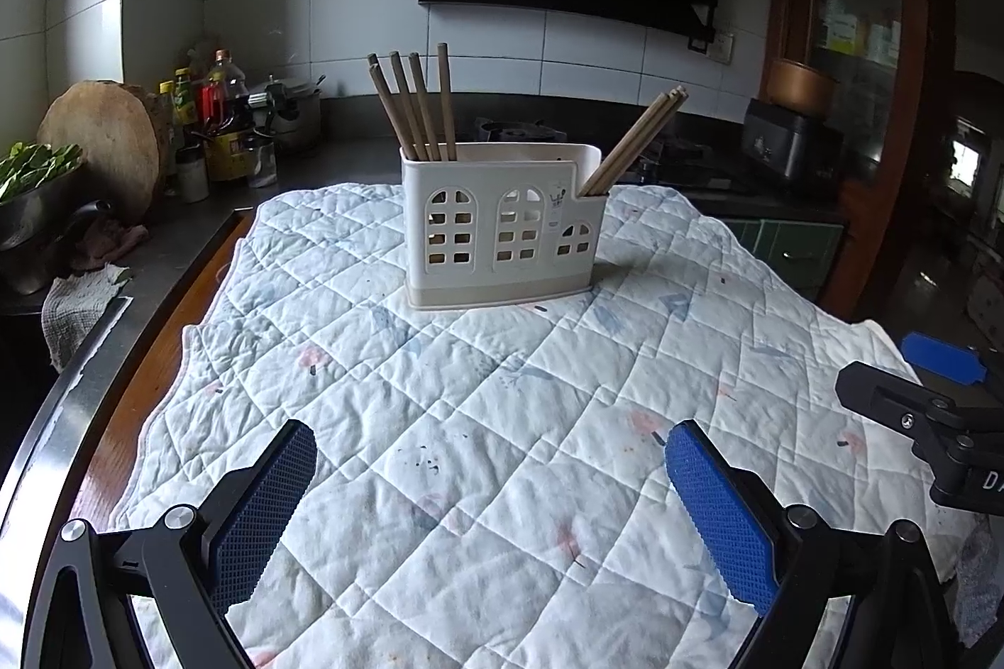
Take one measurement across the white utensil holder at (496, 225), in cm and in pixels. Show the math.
True size ≈ 15.5 cm
Edges: (502, 142), (510, 302)
Size in pixels = √((510 - 502)² + (302 - 142)²) = 160 px
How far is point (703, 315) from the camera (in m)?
0.427
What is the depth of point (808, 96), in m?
0.864
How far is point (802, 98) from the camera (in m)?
0.880
